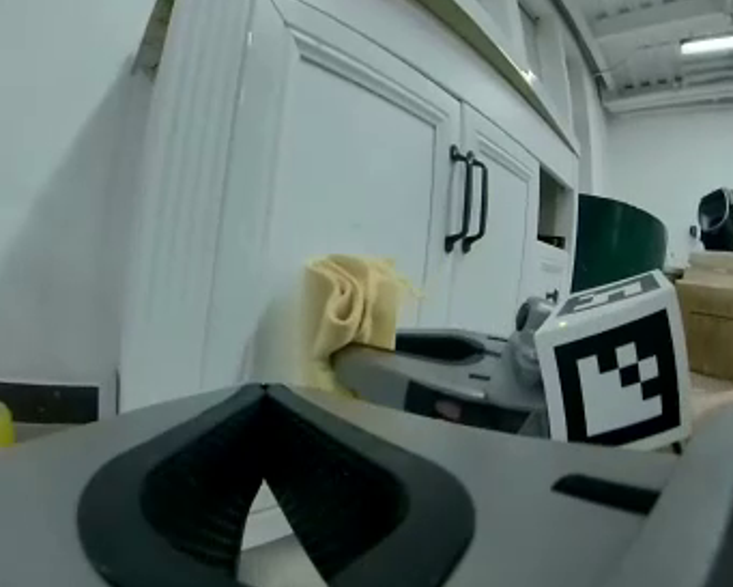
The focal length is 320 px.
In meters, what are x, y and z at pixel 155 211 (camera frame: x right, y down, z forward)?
(-0.120, -0.045, 0.156)

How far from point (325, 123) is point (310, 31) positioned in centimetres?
7.9

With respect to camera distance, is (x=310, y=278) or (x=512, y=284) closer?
(x=310, y=278)

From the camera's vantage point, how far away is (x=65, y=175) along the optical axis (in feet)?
1.297

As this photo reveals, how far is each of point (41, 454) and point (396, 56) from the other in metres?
0.376

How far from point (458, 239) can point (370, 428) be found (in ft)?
1.064

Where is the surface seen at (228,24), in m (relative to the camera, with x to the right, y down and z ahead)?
(-0.083, -0.182, 0.158)

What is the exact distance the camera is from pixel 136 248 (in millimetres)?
155

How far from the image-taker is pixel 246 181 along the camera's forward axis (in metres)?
0.195

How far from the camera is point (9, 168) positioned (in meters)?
0.317

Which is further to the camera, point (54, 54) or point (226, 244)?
point (54, 54)

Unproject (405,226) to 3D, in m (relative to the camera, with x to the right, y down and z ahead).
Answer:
(0.040, -0.065, 0.330)

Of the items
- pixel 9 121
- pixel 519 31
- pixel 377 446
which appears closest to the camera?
pixel 377 446

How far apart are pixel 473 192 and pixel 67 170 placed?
2.245ft

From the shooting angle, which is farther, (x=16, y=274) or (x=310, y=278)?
(x=16, y=274)

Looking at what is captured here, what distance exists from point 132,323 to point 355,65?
0.896 ft

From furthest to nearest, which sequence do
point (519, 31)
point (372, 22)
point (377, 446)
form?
1. point (519, 31)
2. point (372, 22)
3. point (377, 446)

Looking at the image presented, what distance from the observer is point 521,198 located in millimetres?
545

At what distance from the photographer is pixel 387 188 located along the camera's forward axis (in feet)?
0.993

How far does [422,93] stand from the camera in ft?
1.036

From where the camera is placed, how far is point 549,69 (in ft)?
8.105

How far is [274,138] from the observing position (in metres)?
0.203

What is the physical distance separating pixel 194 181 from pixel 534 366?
21.5 cm
